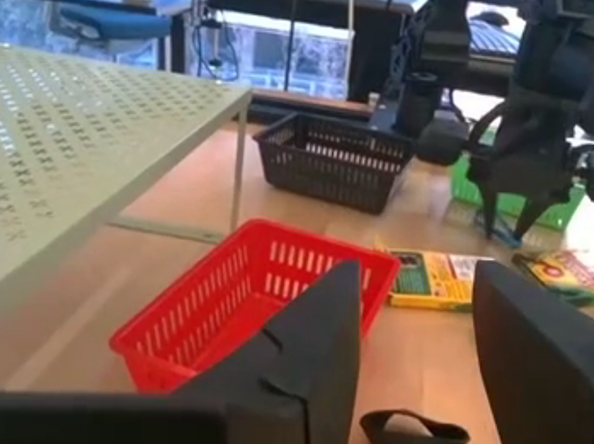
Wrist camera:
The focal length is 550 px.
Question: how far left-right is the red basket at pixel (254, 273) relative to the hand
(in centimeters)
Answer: 9.0 cm to the left

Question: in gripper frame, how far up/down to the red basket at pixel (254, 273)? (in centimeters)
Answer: 13.5 cm down

